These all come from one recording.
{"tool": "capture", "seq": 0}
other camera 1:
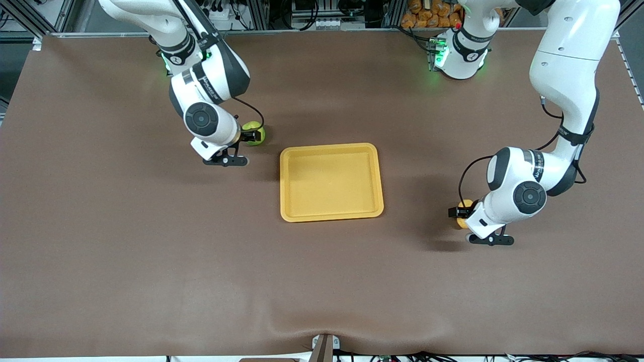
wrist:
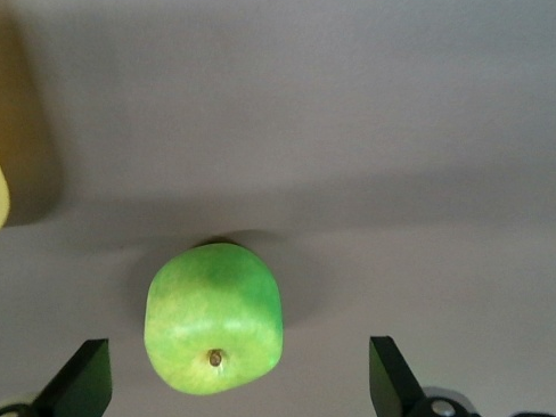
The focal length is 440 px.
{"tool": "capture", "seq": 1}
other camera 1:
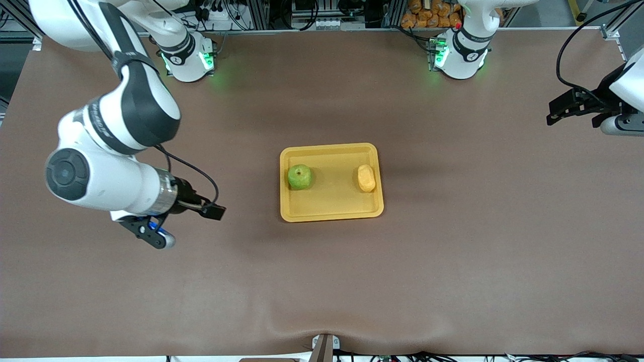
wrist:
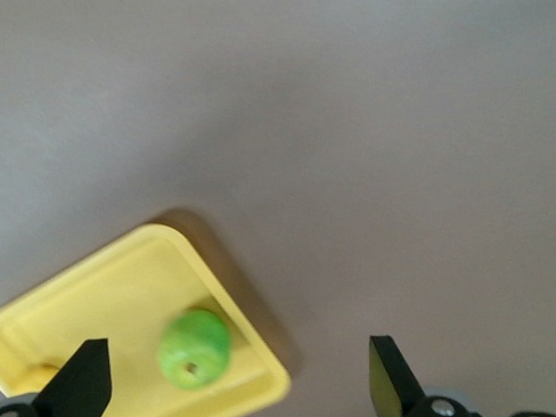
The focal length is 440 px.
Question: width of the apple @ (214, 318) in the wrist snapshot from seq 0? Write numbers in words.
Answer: Three inches

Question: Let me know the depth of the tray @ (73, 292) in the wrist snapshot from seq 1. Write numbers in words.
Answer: Twenty inches

